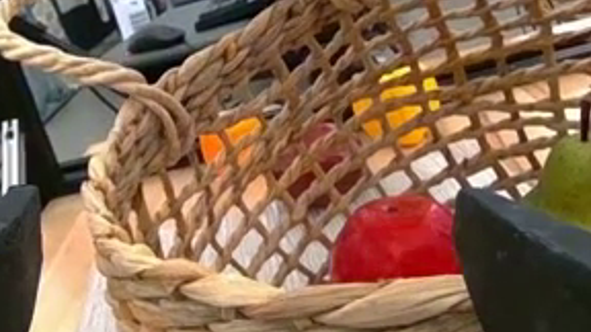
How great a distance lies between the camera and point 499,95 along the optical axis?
37.8cm

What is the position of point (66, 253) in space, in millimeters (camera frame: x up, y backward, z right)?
(-84, -631, -219)

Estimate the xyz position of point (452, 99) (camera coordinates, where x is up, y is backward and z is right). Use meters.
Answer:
(0.037, -0.375, 0.083)

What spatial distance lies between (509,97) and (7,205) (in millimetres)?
314

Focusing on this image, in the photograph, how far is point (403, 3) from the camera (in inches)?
13.14

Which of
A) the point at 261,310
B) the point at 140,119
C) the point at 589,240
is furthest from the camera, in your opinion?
the point at 140,119

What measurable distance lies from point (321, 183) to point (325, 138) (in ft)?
0.08

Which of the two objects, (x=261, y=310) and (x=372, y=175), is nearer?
(x=261, y=310)

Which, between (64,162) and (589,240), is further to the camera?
(64,162)

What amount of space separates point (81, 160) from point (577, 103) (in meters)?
0.65

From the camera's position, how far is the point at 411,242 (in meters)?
0.33

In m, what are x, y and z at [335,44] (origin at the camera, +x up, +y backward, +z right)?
(0.061, -0.336, 0.019)

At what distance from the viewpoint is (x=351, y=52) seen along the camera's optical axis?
13.50 inches

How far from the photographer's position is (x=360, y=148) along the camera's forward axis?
377 mm

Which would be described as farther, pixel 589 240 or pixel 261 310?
pixel 261 310

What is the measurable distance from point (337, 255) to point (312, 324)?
0.23m

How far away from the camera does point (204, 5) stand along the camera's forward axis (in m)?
1.48

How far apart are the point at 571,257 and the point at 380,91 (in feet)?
0.92

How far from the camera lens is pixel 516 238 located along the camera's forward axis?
3.85 inches

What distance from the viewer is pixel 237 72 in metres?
0.31

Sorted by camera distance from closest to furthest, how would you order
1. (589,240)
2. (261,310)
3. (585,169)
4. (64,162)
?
(589,240)
(261,310)
(585,169)
(64,162)

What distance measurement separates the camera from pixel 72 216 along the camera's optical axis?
28.48 inches

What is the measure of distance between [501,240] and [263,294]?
2.14 inches
